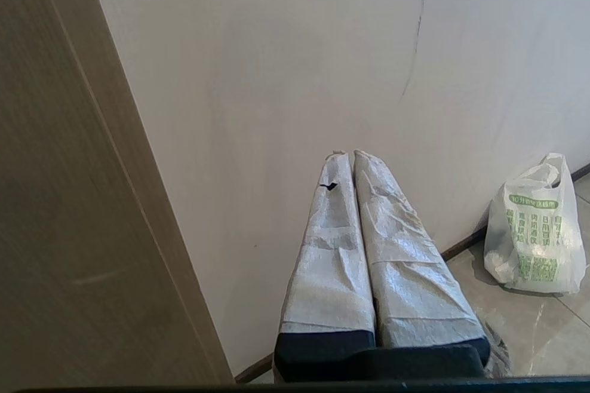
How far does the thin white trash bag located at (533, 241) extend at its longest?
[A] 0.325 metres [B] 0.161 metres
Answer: A
